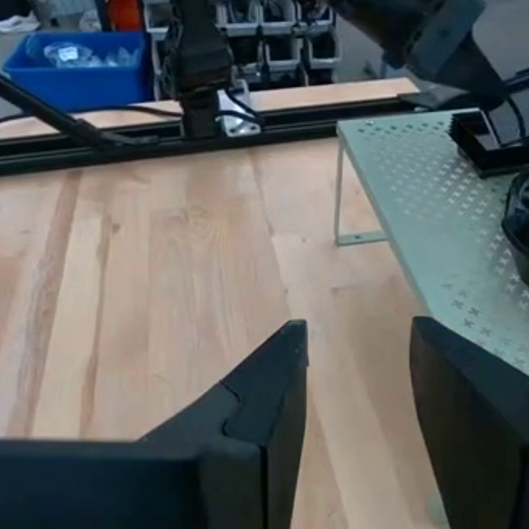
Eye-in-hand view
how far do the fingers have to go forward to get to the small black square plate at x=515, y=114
306 mm

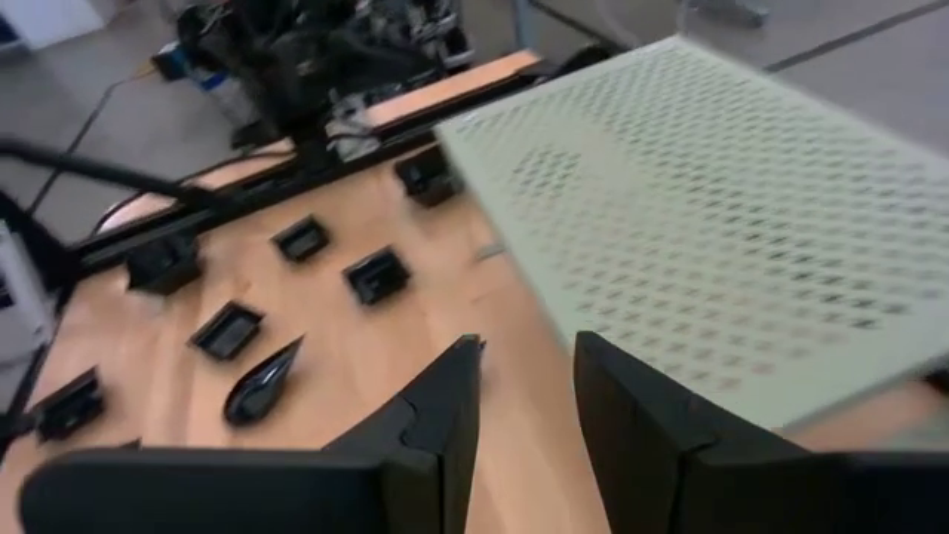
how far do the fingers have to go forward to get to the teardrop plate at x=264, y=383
263 mm

